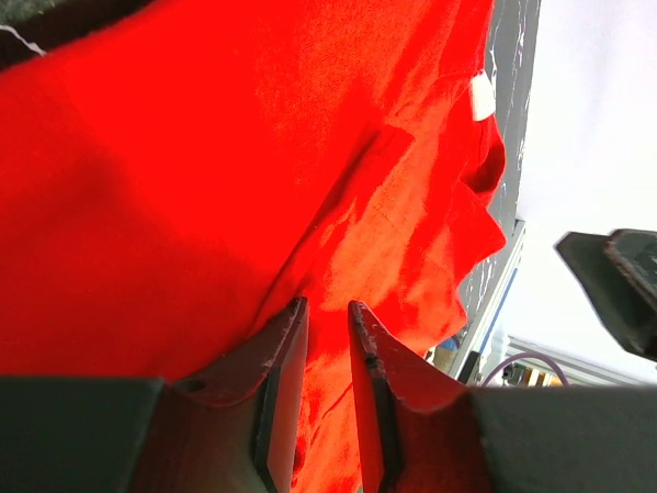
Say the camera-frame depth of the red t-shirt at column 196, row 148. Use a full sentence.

From where the picture was taken, the red t-shirt at column 196, row 148 is about 9.4 cm away.

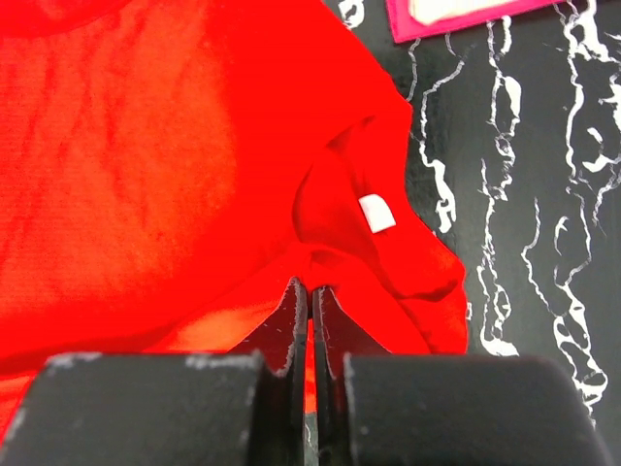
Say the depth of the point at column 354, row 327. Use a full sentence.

From where the picture was taken, the point at column 354, row 327 is about 9.5 cm away.

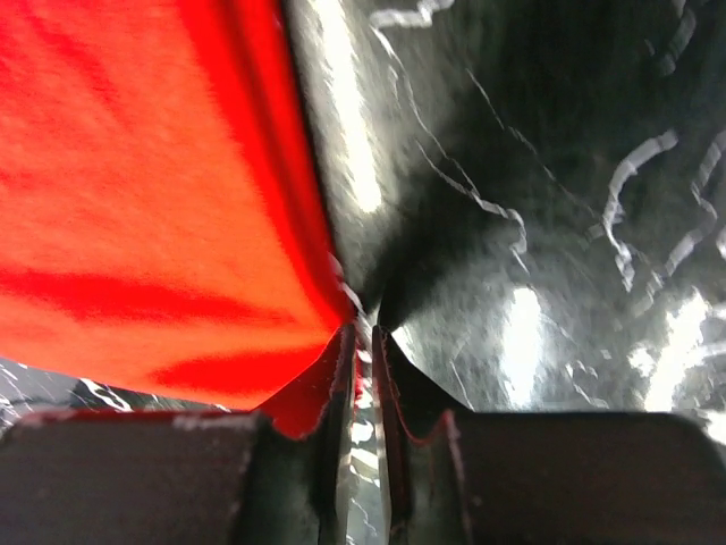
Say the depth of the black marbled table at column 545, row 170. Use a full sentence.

From where the picture was taken, the black marbled table at column 545, row 170 is about 9.8 cm away.

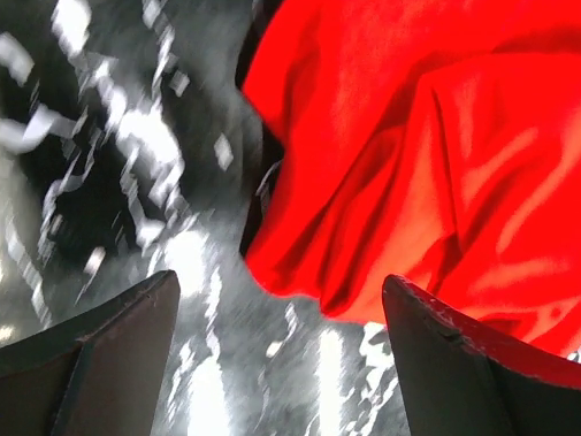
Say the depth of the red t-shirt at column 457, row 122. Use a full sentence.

From where the picture was taken, the red t-shirt at column 457, row 122 is about 16.2 cm away.

